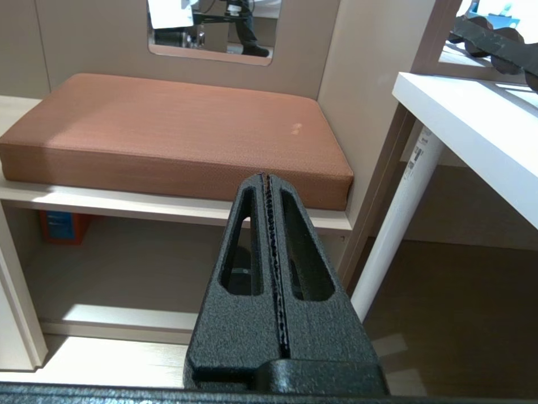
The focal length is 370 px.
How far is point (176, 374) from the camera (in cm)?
86.4
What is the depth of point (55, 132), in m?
0.69
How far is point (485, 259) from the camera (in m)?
1.29
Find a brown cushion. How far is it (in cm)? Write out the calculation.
Position in the image: (126, 134)
Endpoints: (15, 123), (342, 154)
Span in pixels = sqrt((342 - 15)^2 + (154 - 123)^2) = 328 px
Real span ≈ 65.6 cm
Depth = focal length * real span / span in pixels = 370 * 65.6 / 328 = 74.0 cm
